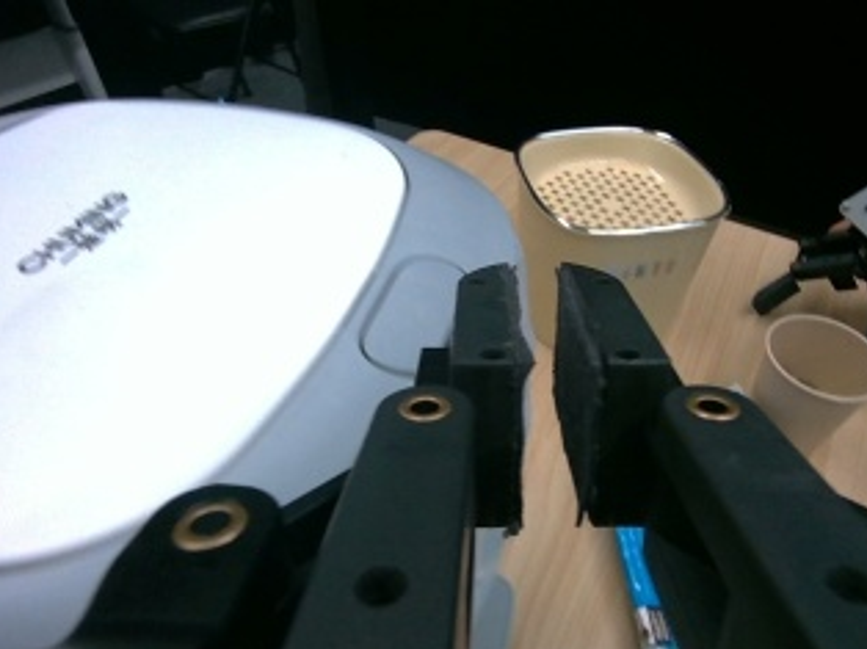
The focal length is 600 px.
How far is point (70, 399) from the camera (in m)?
0.12
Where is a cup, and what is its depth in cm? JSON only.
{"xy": [832, 352], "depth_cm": 40.8}
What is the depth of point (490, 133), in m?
1.49
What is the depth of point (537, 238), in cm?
42.7
